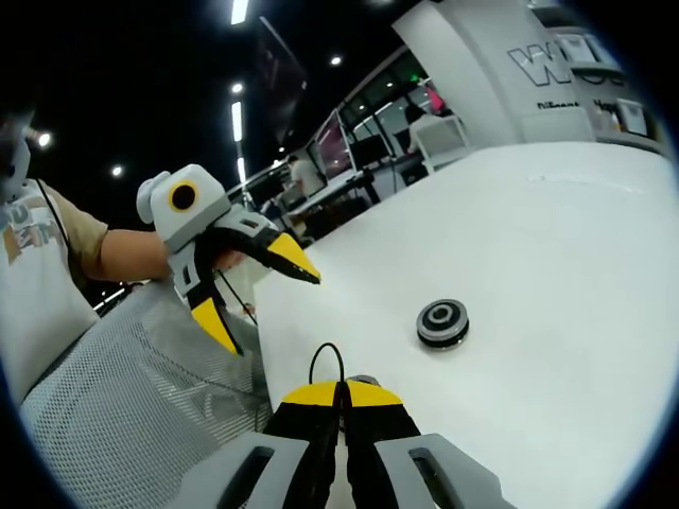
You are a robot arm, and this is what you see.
Comparing point <369, 194> with point <468, 433>, the nearer to the camera is point <468, 433>.
Comparing point <255, 154> with point <449, 145>, the nearer to the camera is point <449, 145>.
Comparing point <257, 143> with point <348, 385>, the nearer to the camera is point <348, 385>.
Point <320, 214> appears at a camera distance of 320 cm.
Point <369, 194> and point <320, 214> are 246 cm apart.
Point <449, 145> and point <468, 433> sit about 194 cm from each other.
